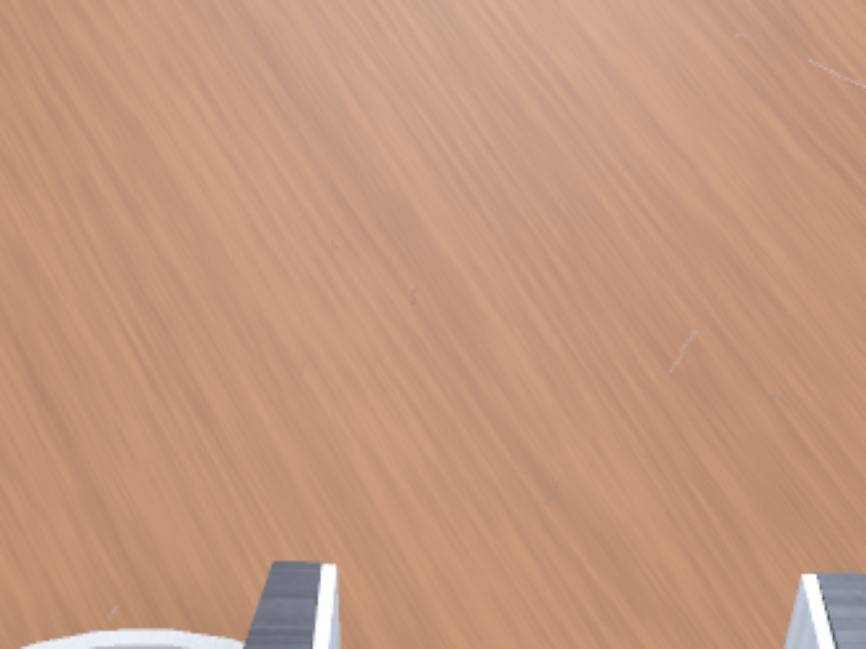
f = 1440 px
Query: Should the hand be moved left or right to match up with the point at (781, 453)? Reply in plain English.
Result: Confirmed: right.
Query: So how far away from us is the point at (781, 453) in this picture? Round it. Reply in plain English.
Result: Depth: 0.35 m.
